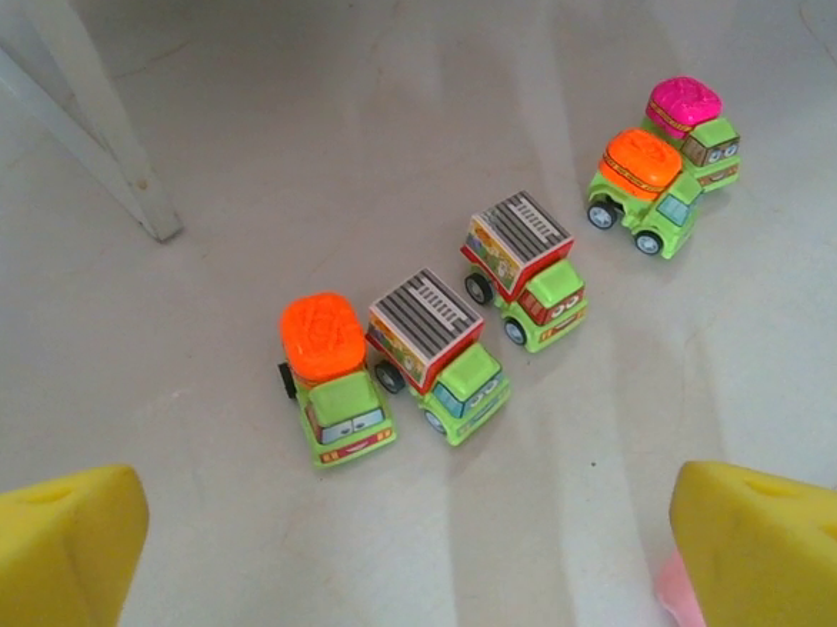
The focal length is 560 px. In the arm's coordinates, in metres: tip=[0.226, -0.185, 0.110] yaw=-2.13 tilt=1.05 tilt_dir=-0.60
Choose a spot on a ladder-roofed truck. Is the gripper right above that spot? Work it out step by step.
Ladder-roofed truck: at (423, 327)
Where the gripper would land: (388, 572)
Error right in the image ≈ 0.010 m
Error up in the image ≈ 0.065 m
Image right, in the arm's axes = (cos(yaw), sin(yaw)) = (cos(-2.13), sin(-2.13)) = (-0.531, -0.848)
Image up, in the arm's axes = (-sin(yaw), cos(yaw)) = (0.848, -0.531)
Move = error right * image right + error up * image up = 0.010 * (-0.531, -0.848) + 0.065 * (0.848, -0.531) = (0.050, -0.043) m
Goal = tip + move = (0.226, -0.185) + (0.050, -0.043) = (0.276, -0.228) m
Distance to move = sqrt(0.050^2 + (-0.043)^2) = 0.066 m
Lined up (within 0.02 m)? 0.066 >= 0.02, so no
